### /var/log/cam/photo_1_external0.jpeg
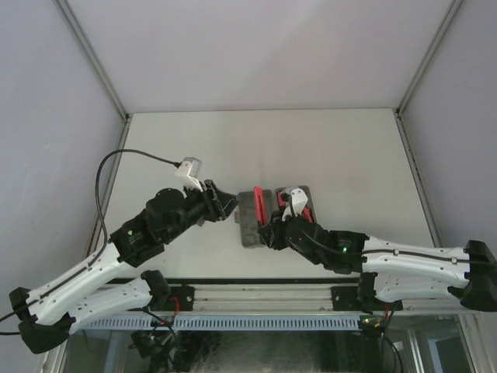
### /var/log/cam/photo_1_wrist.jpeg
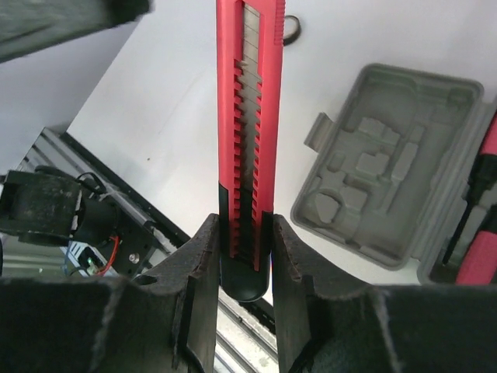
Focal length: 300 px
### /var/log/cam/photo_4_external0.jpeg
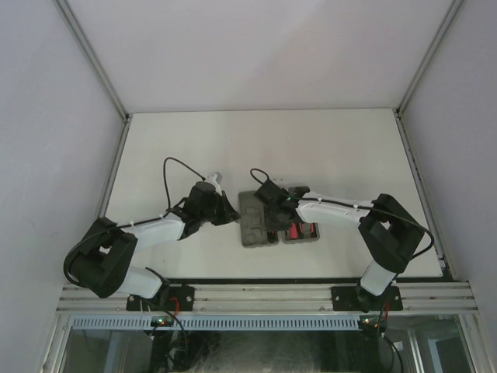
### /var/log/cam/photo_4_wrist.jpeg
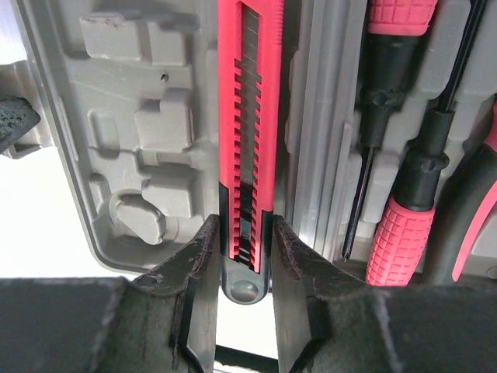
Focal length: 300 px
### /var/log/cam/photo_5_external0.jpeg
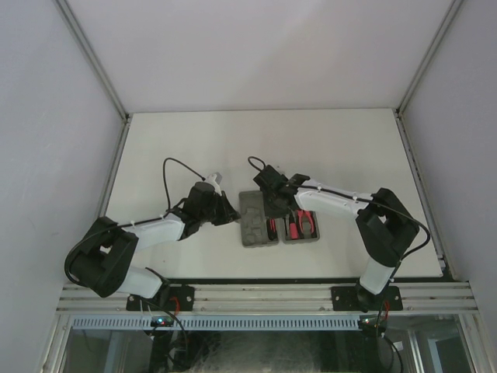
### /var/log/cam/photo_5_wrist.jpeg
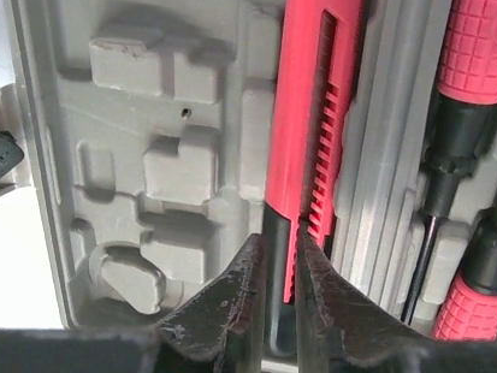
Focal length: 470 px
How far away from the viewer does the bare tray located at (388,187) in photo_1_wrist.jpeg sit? ~30.8 cm
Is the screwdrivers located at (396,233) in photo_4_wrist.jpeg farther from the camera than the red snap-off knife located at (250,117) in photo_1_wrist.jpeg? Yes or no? yes
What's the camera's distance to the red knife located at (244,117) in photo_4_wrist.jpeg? ~11.9 cm
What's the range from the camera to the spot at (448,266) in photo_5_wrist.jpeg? ~16.4 cm
